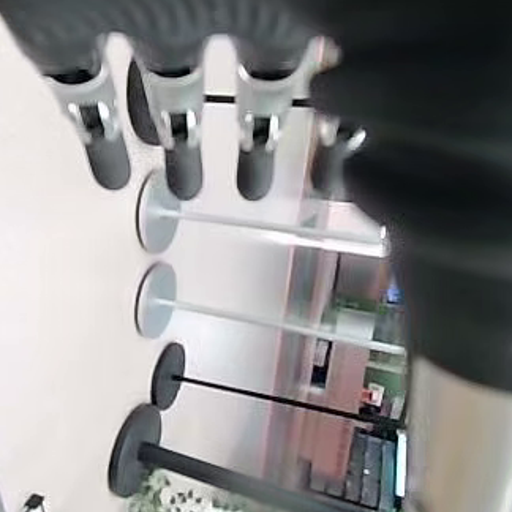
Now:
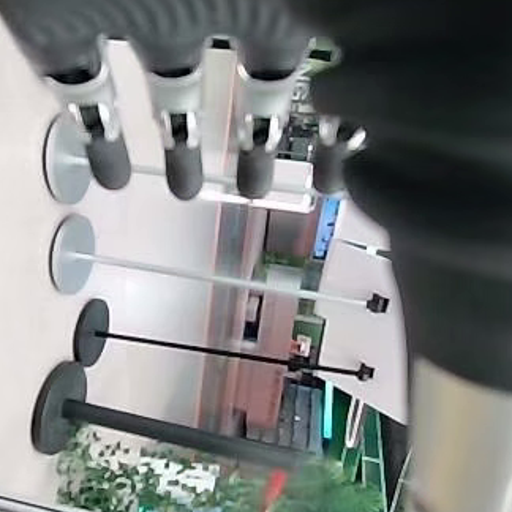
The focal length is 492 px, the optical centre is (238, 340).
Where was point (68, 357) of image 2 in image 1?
[146, 400]
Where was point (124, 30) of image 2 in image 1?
on the gripper
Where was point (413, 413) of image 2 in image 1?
on the gripper
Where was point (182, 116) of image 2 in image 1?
on the gripper
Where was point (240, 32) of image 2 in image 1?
on the gripper
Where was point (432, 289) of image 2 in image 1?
on the gripper
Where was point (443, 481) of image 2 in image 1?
on the gripper
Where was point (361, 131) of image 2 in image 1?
on the gripper
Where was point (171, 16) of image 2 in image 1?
on the gripper
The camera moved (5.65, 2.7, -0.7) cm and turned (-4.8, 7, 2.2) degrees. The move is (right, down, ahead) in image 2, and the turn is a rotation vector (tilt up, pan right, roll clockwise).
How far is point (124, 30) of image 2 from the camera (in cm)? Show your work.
Match in image 1: it moves with the camera, so can't triangulate
Estimated depth ≈ 9.0 cm
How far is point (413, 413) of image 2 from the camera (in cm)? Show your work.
Match in image 1: it moves with the camera, so can't triangulate
Estimated depth ≈ 9.6 cm
